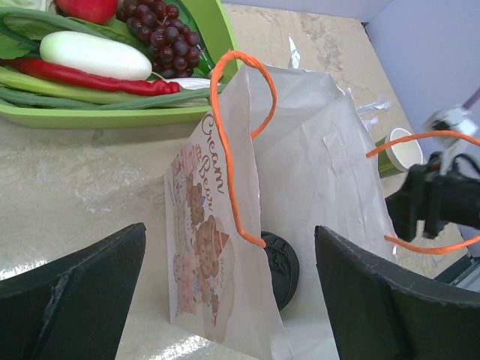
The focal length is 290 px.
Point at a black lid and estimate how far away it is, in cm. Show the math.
Pixel: (283, 264)
Opposite edges: (277, 235), (290, 299)
Span in the image = √((290 - 277)² + (299 - 235)²) = 65 px
Physical span ≈ 7.1 cm
Distance = focal length × physical span / span in the image = 290 × 7.1 / 65 = 31.7 cm
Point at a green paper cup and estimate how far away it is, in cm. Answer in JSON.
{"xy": [395, 159], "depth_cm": 53.6}
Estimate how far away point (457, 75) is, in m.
0.722
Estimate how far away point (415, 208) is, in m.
0.364
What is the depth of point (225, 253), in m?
0.240
